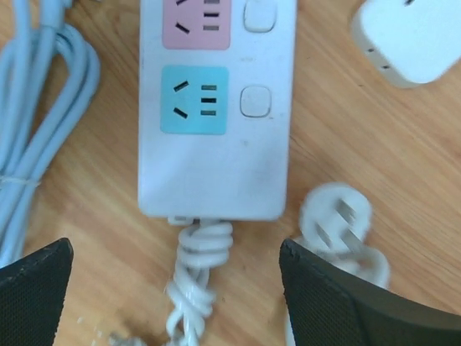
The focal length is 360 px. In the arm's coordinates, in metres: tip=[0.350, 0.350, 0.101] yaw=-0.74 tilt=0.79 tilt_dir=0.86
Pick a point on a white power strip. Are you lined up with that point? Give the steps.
White power strip: at (215, 75)
Spot straight below the gripper: (182, 226)
Offset right in the picture ≈ 0.018 m
Offset up in the picture ≈ 0.080 m
Picture right, in the arm's axes = (cos(yaw), sin(yaw)) = (cos(-0.74), sin(-0.74)) = (0.738, -0.674)
Picture up, in the arm's axes = (-sin(yaw), cos(yaw)) = (0.674, 0.738)
Move = offset right · picture right + offset up · picture up = 0.018 · (0.738, -0.674) + 0.080 · (0.674, 0.738) = (0.067, 0.047) m
New position = tip + move = (0.350, 0.350) + (0.067, 0.047) = (0.417, 0.397) m
Distance to move = √(0.067² + 0.047²) = 0.082 m
Lined up (within 0.02 m)? 0.082 ≥ 0.02, so no
